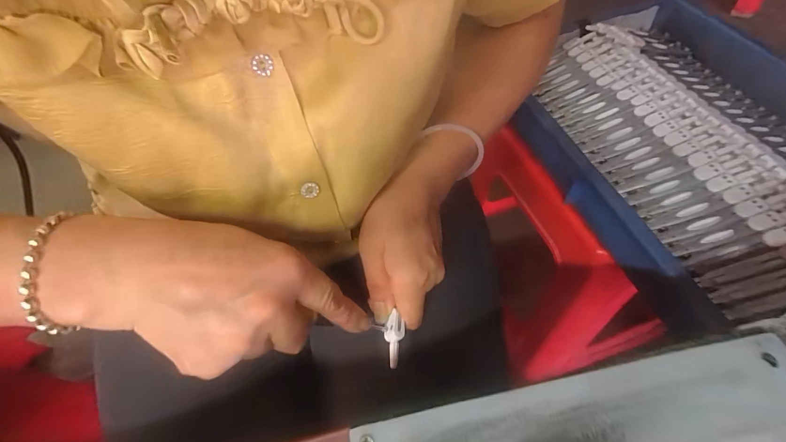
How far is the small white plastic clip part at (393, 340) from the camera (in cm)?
26.1
